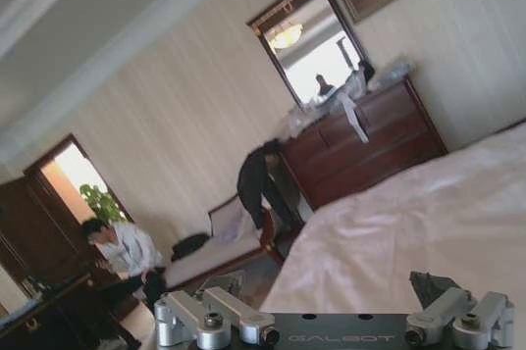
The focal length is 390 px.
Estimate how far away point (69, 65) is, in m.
3.587
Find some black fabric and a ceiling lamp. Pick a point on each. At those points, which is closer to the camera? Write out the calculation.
Black fabric: pixel (188, 245), depth ≈ 396.5 cm
Ceiling lamp: pixel (289, 36), depth ≈ 321.8 cm
Comparison: 321.8 < 396.5
Answer: ceiling lamp
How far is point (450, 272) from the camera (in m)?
0.728
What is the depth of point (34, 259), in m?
4.164
